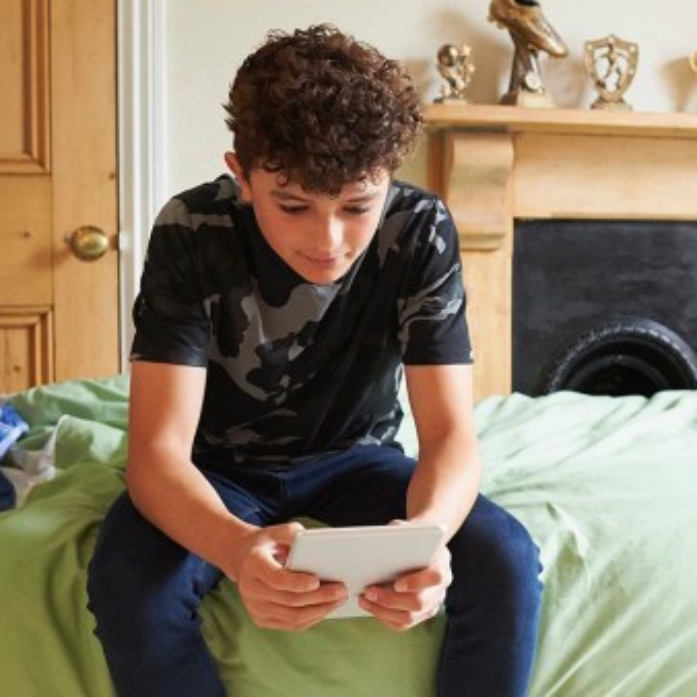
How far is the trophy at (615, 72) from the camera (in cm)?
323.2
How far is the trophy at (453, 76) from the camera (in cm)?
311.7
